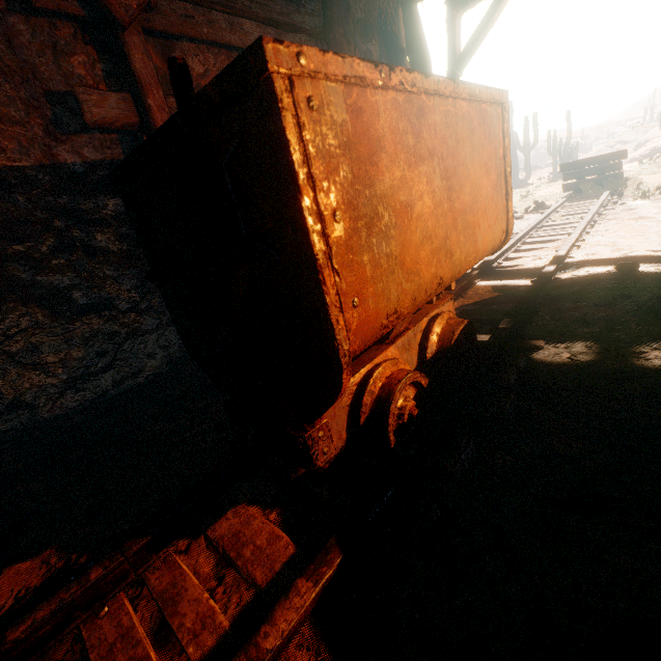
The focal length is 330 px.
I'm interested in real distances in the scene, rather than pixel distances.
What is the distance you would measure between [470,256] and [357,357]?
66 centimetres

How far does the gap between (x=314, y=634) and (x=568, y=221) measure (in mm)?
6475

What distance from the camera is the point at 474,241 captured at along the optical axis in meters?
1.44

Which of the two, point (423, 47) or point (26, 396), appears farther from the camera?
point (423, 47)

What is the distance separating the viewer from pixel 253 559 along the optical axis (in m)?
1.23

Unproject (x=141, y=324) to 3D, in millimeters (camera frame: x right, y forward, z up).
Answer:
(-1942, 3422, 65)

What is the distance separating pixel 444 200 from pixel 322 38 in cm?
417

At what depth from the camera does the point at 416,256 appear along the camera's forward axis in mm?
1083

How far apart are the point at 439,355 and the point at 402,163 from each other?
0.95 meters

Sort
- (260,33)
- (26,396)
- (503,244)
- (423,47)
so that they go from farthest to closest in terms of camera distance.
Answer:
(423,47), (260,33), (26,396), (503,244)

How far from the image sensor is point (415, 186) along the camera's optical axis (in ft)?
3.43

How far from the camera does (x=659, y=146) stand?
20887 millimetres

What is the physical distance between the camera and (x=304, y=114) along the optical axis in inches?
27.5

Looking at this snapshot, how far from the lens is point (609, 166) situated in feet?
23.3

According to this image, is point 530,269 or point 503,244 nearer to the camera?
point 503,244

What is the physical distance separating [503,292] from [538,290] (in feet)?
1.71

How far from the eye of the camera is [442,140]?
1.16 meters

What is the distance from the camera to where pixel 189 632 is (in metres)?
1.05

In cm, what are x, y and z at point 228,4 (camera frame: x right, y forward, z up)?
(-95, 310, 305)

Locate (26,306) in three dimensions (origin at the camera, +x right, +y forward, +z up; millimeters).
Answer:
(-2589, 2835, 204)

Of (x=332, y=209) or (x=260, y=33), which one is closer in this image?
(x=332, y=209)

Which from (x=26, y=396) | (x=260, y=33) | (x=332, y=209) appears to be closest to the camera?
(x=332, y=209)

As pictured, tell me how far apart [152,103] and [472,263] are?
2690 millimetres
